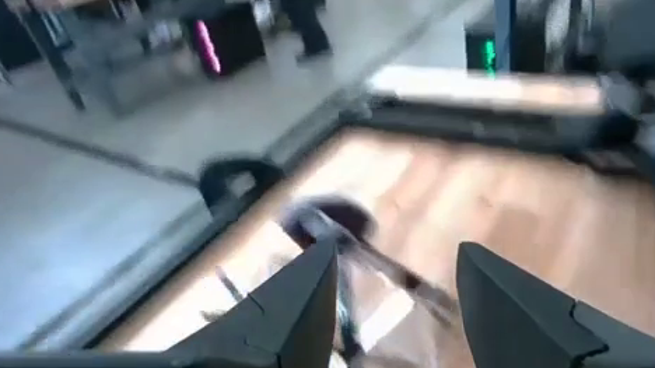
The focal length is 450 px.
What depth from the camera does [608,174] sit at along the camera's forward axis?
1.392 ft

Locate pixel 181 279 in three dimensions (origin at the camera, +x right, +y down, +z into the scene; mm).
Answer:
(-142, 93, 456)

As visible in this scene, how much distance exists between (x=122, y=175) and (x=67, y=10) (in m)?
1.498

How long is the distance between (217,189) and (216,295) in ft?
0.513

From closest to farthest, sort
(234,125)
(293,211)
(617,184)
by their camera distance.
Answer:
1. (293,211)
2. (617,184)
3. (234,125)

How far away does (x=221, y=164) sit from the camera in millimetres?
528

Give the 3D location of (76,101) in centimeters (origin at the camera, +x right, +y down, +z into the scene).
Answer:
(-192.2, -63.5, 363.5)

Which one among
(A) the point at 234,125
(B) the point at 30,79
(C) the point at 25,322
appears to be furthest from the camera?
(B) the point at 30,79

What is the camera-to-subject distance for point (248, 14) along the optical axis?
3.261 m

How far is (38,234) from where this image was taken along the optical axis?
2285 millimetres

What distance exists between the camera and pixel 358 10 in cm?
395.7

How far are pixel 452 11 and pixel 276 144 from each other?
1.926 metres

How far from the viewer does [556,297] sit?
0.242 ft

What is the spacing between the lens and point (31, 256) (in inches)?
84.40

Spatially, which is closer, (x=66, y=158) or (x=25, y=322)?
(x=25, y=322)

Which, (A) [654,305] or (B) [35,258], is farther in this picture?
(B) [35,258]

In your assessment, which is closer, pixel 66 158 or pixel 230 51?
pixel 66 158

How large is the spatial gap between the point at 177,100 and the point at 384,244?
3123 millimetres

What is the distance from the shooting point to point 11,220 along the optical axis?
246.5 cm

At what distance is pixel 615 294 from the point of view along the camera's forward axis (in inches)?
12.60

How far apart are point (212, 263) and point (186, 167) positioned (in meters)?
2.106

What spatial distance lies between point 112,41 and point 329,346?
138.48 inches

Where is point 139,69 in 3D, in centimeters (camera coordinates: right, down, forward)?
(-159.0, -97.6, 398.8)
